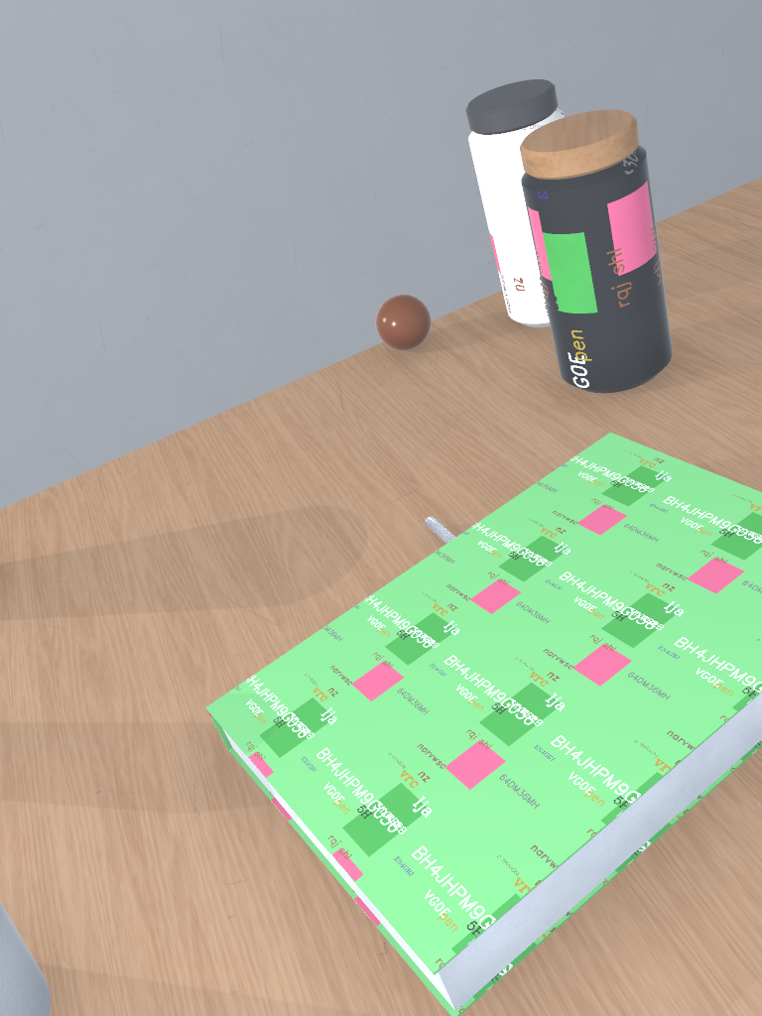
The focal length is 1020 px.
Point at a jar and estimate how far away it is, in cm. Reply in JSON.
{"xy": [597, 249], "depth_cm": 55.6}
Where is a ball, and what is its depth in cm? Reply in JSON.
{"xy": [403, 321], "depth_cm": 70.9}
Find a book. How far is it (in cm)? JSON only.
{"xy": [520, 708], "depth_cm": 39.4}
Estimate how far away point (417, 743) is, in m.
0.394
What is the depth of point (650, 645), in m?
0.402
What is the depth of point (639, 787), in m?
0.351
